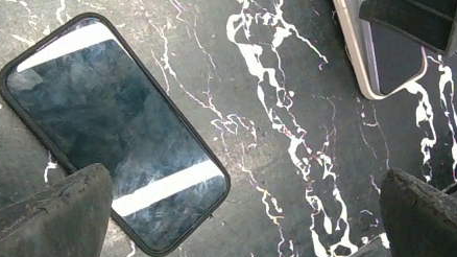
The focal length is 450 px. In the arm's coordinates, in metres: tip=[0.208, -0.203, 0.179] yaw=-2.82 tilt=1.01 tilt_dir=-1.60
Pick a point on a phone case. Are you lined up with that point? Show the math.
Phone case: pixel (82, 17)
Going straight down, the gripper lands at: (131, 158)
Error right in the image ≈ -0.030 m
Error up in the image ≈ 0.085 m
Image right, in the arm's axes = (cos(yaw), sin(yaw)) = (cos(-2.82), sin(-2.82)) = (-0.949, -0.316)
Image up, in the arm's axes = (-sin(yaw), cos(yaw)) = (0.316, -0.949)
Move = error right · image right + error up · image up = -0.030 · (-0.949, -0.316) + 0.085 · (0.316, -0.949) = (0.055, -0.071) m
Goal = tip + move = (0.208, -0.203) + (0.055, -0.071) = (0.263, -0.274) m
Length of the move = √(0.055² + (-0.071)²) = 0.090 m
Lined up (within 0.02 m)? 0.090 ≥ 0.02, so no
